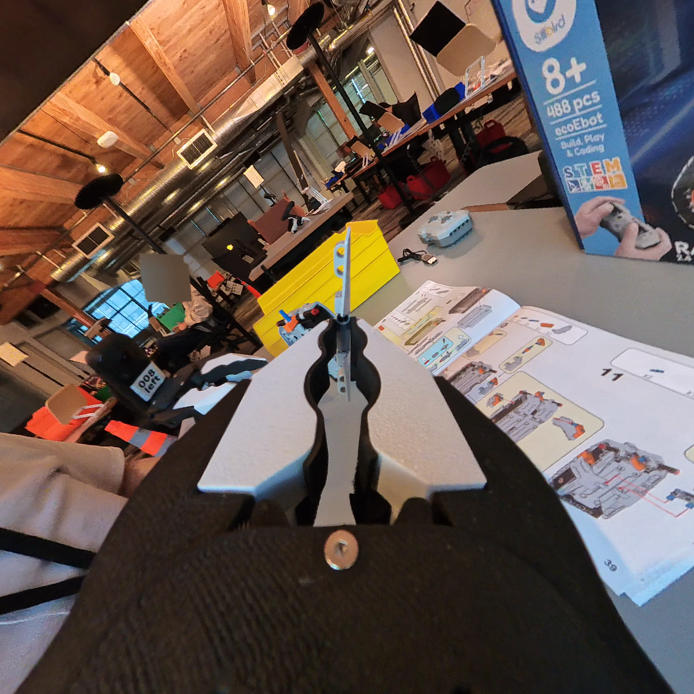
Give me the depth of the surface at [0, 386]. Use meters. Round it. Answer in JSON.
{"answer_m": 4.76}
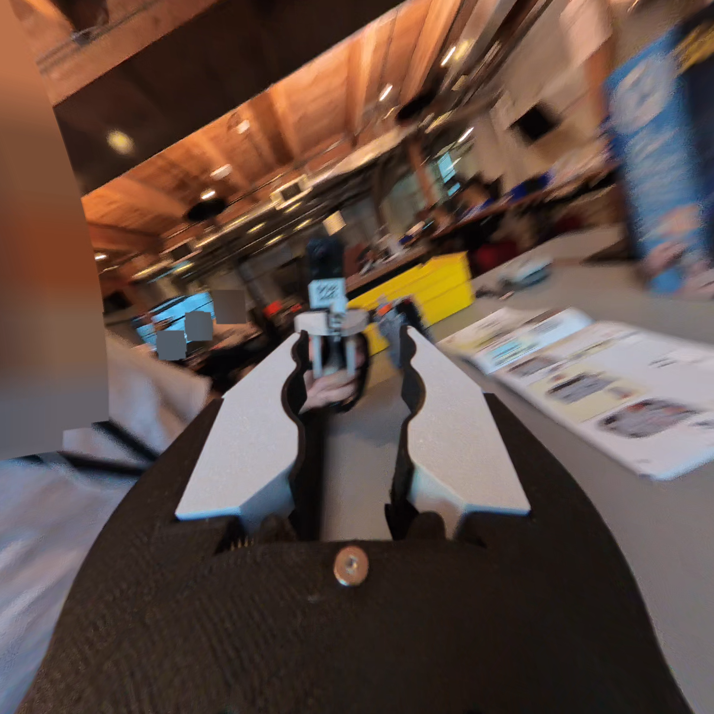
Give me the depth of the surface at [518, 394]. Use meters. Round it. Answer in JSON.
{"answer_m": 0.30}
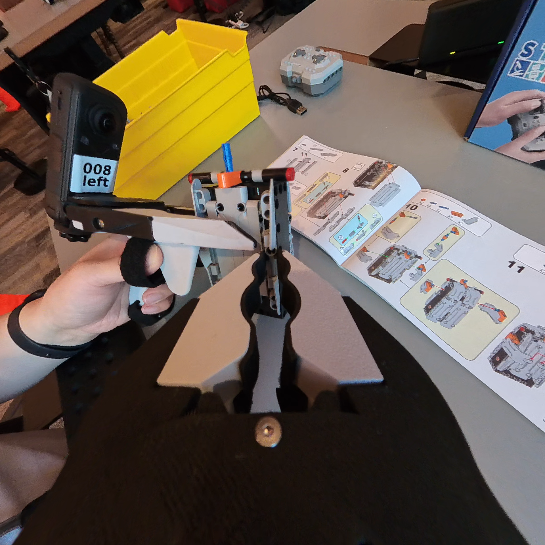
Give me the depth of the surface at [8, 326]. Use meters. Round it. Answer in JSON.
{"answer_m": 0.21}
